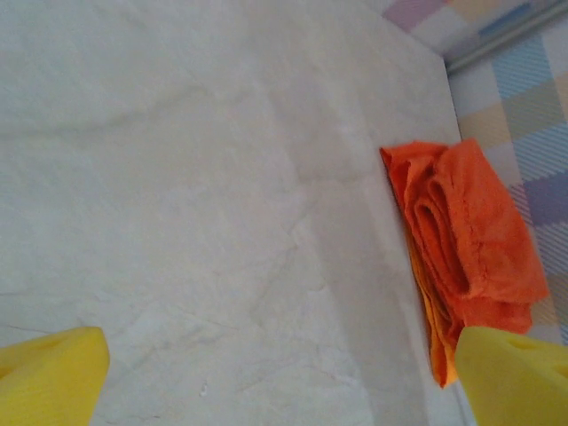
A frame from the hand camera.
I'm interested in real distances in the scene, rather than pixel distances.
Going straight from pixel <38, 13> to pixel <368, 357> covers 17.6 inches.
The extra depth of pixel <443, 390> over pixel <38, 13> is 8.2 inches.
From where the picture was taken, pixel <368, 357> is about 15.6 inches away.
